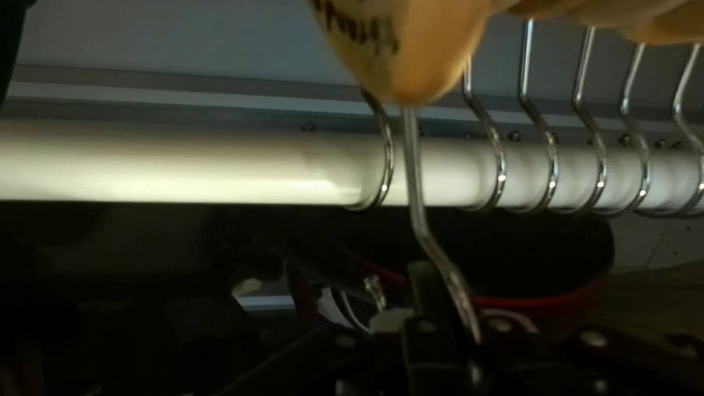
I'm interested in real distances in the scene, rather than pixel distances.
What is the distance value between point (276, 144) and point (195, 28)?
282mm

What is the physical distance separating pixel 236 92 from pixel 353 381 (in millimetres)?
365

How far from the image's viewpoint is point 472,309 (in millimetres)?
131

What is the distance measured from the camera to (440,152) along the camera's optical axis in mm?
200

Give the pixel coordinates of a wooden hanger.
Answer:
(433,40)

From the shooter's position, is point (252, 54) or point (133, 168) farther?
point (252, 54)

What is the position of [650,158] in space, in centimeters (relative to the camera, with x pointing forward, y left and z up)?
(21.4, -10.9, 1.4)

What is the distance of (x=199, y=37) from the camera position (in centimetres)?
43.5

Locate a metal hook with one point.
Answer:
(413, 171)

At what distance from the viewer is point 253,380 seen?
10.2 cm

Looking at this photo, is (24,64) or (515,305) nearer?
(515,305)

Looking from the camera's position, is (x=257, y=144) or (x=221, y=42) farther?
(x=221, y=42)

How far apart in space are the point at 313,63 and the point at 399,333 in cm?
37.2

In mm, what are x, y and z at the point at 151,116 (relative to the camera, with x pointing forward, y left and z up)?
(427, 151, 61)

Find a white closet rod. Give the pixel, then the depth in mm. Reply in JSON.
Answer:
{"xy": [137, 160], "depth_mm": 181}

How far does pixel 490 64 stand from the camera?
0.48 meters

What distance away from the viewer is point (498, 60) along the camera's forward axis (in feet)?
1.57

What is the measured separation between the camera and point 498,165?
0.666ft

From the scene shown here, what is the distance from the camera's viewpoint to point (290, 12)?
0.44m

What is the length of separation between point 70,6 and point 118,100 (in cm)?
7.0
